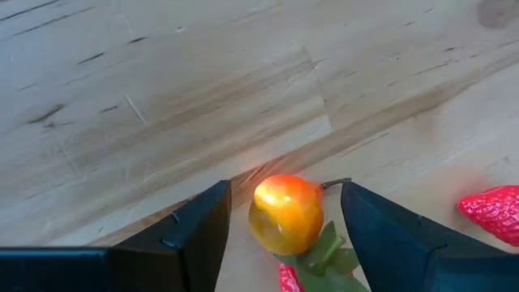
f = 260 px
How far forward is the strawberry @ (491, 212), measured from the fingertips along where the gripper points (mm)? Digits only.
21
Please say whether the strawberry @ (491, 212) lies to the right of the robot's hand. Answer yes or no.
yes
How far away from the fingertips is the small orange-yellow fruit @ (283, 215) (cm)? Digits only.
1.4
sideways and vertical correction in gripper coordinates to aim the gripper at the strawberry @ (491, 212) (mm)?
right: 111 / down: 24
